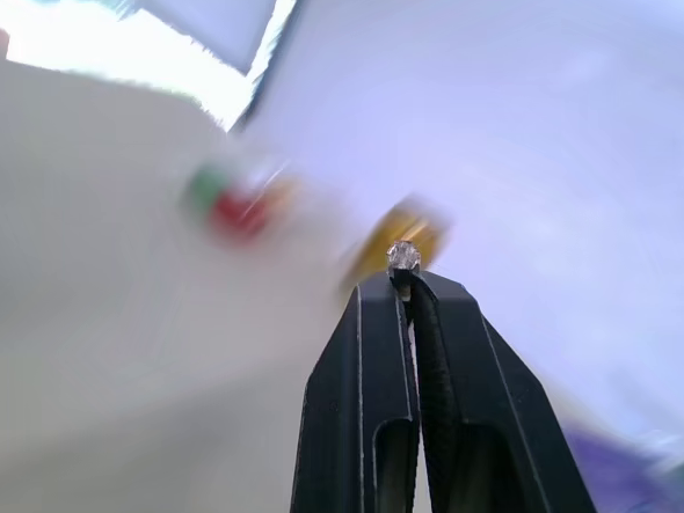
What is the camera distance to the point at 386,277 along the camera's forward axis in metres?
0.094

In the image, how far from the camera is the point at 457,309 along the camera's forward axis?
0.250ft

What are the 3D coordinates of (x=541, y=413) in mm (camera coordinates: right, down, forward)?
(27, 22, 62)

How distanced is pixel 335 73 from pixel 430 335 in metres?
0.851

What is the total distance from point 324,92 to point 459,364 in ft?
2.821

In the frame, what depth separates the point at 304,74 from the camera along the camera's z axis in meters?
0.871

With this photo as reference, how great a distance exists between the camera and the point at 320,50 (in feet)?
2.800

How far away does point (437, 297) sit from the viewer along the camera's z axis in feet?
0.261

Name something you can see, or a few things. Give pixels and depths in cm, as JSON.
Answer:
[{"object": "loose hex key", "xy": [405, 257], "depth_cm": 9.7}]

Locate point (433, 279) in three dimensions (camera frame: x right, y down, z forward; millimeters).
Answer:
(18, 5, 89)

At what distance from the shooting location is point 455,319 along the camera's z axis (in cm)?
7.4

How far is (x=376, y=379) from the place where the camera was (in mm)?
64

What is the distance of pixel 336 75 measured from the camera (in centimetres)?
84.7
